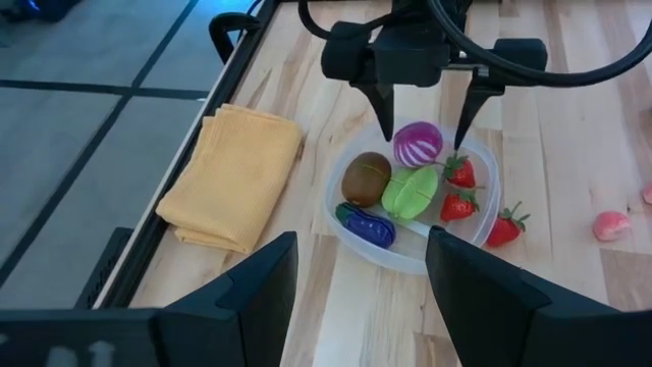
[request] Range to the orange cloth seen at column 233, row 175?
[reply] about 41.9 centimeters
[request] Compute the depth of the tupperware seen at column 359, row 243 in camera coordinates.
[reply] about 32.1 centimeters
[request] depth of the spot at column 321, row 45
[reply] about 56.8 centimeters
